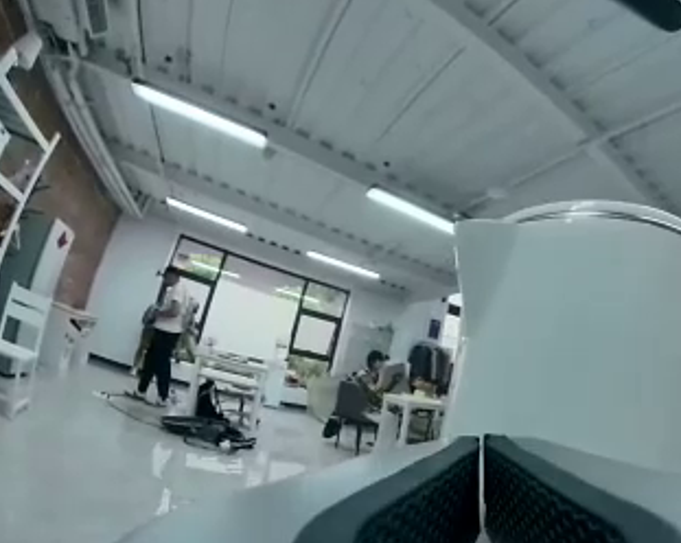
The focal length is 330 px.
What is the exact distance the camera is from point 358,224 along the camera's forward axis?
4681mm

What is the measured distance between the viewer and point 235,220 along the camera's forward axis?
516.9 cm

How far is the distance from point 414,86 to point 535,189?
1.51m

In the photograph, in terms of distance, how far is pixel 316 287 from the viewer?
5257 mm

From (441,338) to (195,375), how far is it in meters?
3.45

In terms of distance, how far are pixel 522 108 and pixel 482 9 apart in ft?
2.58

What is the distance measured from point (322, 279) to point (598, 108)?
14.138 ft

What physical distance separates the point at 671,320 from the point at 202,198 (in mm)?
5304

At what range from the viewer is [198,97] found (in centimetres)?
299.1

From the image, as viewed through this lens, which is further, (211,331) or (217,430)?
(211,331)

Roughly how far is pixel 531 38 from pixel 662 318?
7.034ft

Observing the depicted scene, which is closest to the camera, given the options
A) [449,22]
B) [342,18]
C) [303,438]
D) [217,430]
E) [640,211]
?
[640,211]

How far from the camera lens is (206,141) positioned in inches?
150.41

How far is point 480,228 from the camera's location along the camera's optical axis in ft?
0.49

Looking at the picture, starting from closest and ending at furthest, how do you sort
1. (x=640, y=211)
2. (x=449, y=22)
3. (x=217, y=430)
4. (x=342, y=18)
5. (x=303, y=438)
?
(x=640, y=211), (x=449, y=22), (x=342, y=18), (x=217, y=430), (x=303, y=438)

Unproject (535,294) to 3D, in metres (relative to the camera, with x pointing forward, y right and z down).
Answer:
(0.118, 0.077, 0.010)

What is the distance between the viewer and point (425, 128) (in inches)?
99.60

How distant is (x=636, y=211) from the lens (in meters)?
0.10

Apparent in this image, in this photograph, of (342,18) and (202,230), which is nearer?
(342,18)

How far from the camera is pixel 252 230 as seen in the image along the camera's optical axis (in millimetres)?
5342

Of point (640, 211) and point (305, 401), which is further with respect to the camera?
point (305, 401)

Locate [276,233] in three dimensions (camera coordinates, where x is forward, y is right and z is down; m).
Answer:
(5.194, -0.946, -0.559)

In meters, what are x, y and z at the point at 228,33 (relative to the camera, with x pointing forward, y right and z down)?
(2.292, -0.947, -1.696)
